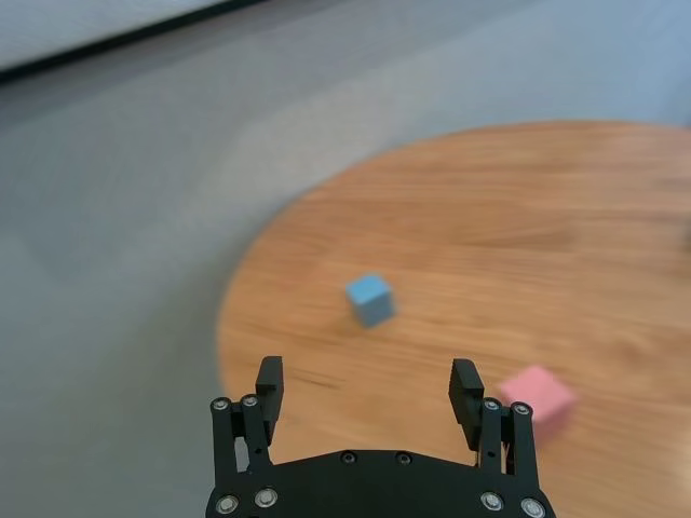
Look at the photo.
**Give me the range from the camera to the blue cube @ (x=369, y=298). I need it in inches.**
13.8

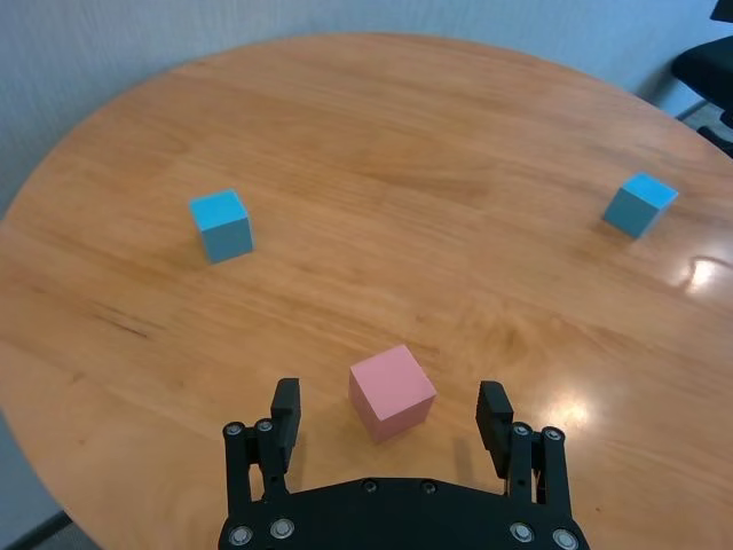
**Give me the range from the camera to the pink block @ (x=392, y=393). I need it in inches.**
8.0

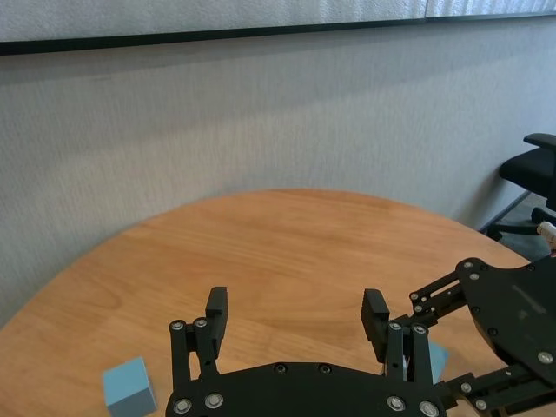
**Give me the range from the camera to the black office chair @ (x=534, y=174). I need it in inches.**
54.9

